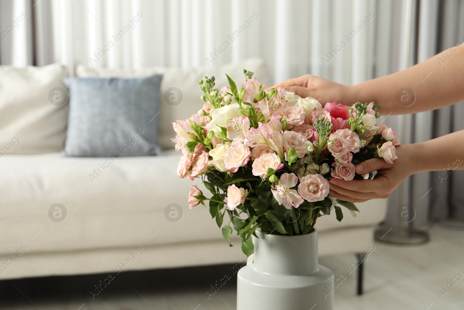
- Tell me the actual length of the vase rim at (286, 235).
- approx. 0.116 m
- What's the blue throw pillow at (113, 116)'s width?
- approx. 0.374 m
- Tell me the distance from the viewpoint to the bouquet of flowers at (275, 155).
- approx. 1.063 m
